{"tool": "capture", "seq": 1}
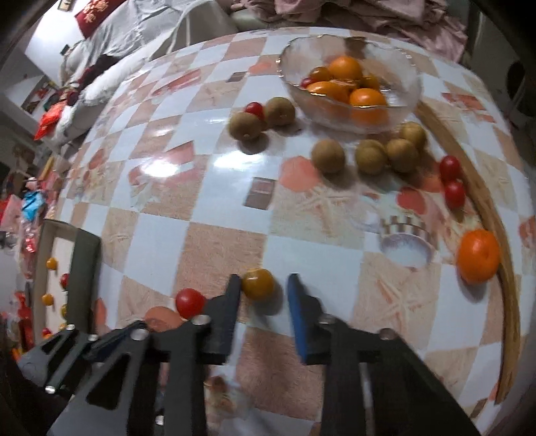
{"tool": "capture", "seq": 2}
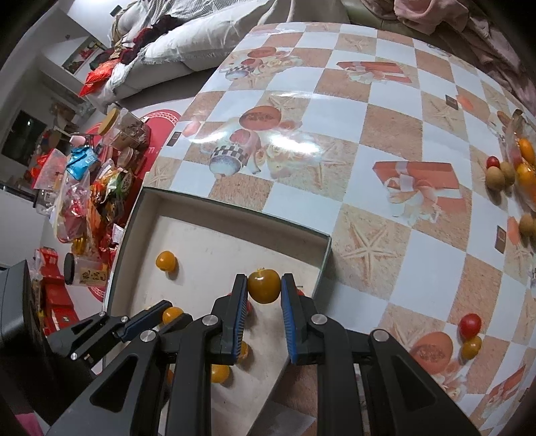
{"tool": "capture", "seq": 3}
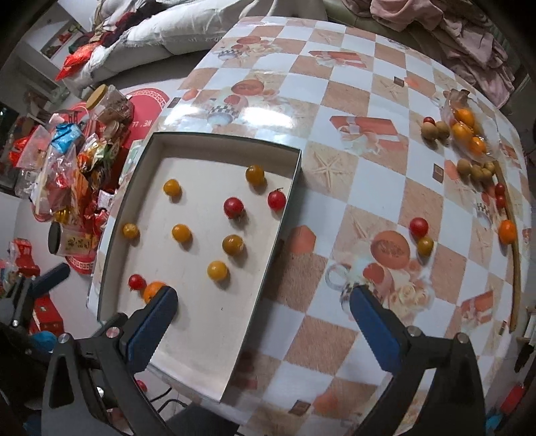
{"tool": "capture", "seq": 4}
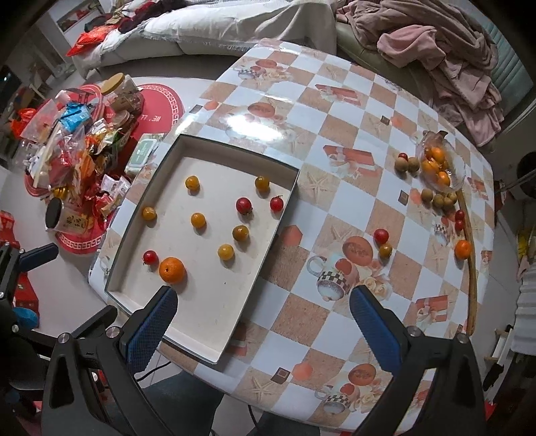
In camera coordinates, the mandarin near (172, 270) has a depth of 252 mm.
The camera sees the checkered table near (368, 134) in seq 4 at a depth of 327 mm.
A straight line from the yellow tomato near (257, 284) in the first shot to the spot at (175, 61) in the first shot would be 434 mm long.
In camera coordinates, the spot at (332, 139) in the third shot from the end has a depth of 182 mm.
